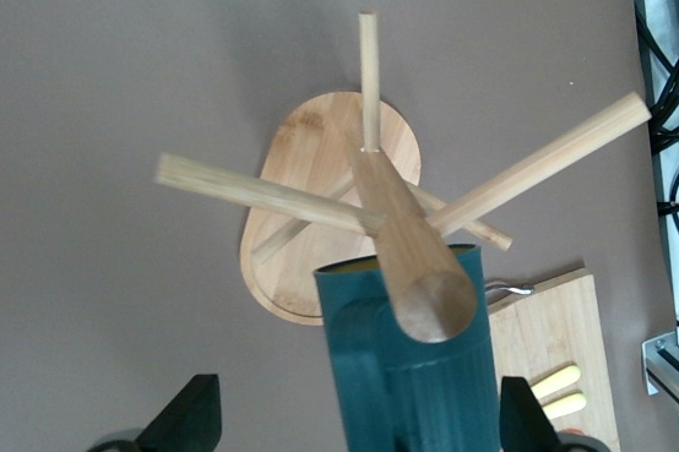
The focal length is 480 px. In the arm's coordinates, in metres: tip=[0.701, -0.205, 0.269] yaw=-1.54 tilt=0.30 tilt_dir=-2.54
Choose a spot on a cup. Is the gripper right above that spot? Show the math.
Cup: pixel (417, 388)
Spot straight below the gripper: (359, 398)
Gap right in the picture ≈ 0.020 m
Gap up in the picture ≈ 0.005 m
Picture right, in the arm's axes = (cos(yaw), sin(yaw)) = (cos(-1.54), sin(-1.54)) = (0.031, -1.000)
Picture up, in the arm's axes = (-sin(yaw), cos(yaw)) = (1.000, 0.031)
Move = gap right × picture right + gap up × picture up = 0.020 × (0.031, -1.000) + 0.005 × (1.000, 0.031) = (0.006, -0.020) m
New position = tip + move = (0.701, -0.205) + (0.006, -0.020) = (0.707, -0.225) m
Distance to move = √(0.006² + (-0.020)²) = 0.021 m
Lined up (within 0.02 m)? 0.021 ≥ 0.02, so no
